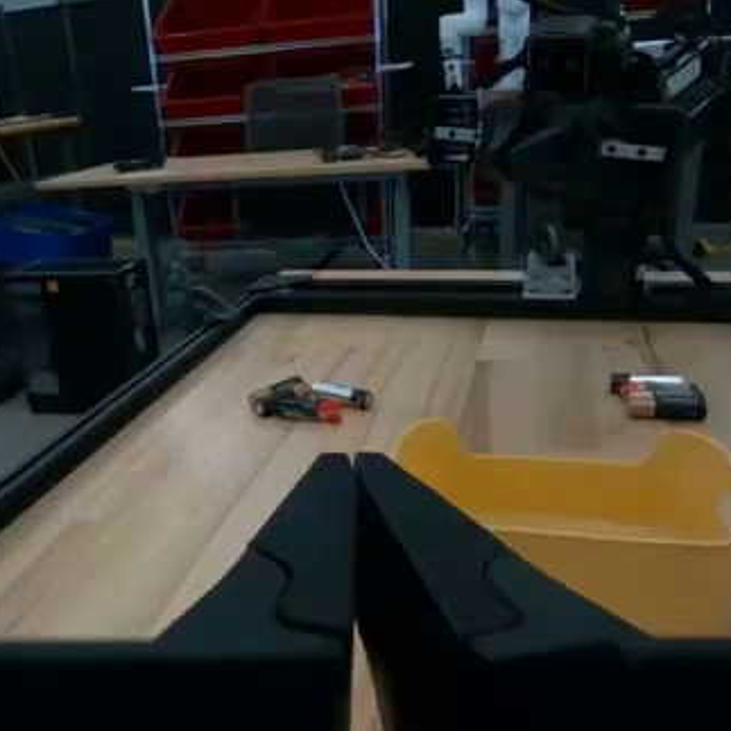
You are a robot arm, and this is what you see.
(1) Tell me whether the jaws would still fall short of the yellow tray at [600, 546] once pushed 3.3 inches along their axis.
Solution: Yes
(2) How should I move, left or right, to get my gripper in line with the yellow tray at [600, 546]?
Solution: Right
